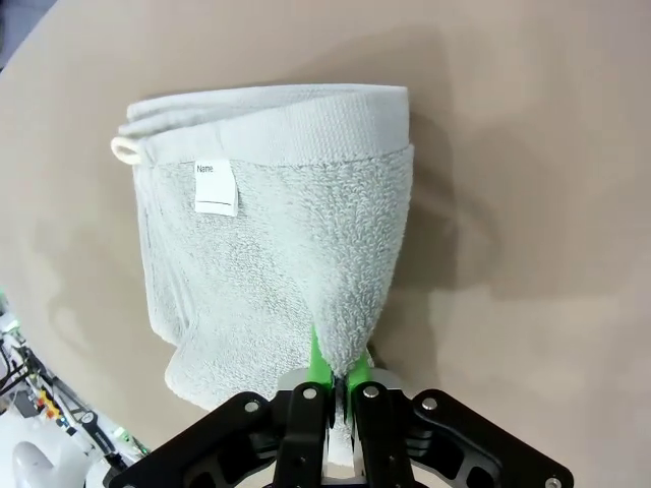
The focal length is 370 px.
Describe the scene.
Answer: A pale, folded terry cloth with a hanging loop and a small white label lies on a plain beige surface. A black gripper with green fingertips is at the bottom of the view, pinching part of the cloth. Some cables and machine parts are visible at the lower left.
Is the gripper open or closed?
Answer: Closed, pinching the fabric
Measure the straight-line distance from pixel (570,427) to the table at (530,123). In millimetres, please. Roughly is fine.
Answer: Looks like 158 millimetres.
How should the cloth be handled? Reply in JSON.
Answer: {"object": "terry cloth", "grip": "firm pinch on the fabric", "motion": "lift slowly and smoothly", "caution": "avoid pulling on the sewn label"}
